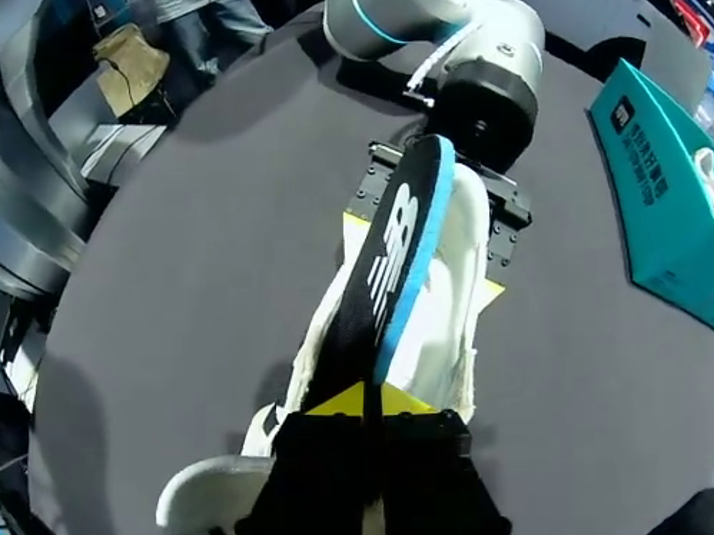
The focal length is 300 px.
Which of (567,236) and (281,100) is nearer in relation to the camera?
(567,236)

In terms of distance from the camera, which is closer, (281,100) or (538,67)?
(538,67)

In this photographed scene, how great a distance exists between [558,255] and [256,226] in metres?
0.29

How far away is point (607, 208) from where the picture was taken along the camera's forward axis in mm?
290

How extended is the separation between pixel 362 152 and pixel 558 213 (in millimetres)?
226

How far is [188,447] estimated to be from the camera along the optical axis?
0.18 metres

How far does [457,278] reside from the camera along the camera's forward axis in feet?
0.53

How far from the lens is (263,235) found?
25.6 centimetres

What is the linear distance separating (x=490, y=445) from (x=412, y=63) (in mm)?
500

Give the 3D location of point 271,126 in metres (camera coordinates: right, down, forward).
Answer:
(-0.101, -0.163, 0.316)

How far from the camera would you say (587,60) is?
1302mm

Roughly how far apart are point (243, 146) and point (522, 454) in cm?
40.2

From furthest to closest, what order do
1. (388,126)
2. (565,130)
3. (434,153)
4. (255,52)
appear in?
(255,52)
(565,130)
(388,126)
(434,153)

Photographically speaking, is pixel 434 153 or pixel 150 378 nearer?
pixel 434 153

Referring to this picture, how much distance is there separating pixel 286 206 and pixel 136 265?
6.46 inches

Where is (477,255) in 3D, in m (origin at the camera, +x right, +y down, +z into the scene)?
(0.060, -0.006, 0.144)

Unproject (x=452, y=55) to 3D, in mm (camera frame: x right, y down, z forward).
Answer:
(85, -197, 219)

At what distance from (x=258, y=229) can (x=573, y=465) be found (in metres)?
0.36

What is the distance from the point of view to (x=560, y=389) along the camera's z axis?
0.666 ft

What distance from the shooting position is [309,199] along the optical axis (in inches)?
10.73

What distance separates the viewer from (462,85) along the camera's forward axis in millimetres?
145

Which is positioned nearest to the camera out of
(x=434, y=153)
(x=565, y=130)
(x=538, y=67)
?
(x=434, y=153)

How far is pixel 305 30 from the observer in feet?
1.46
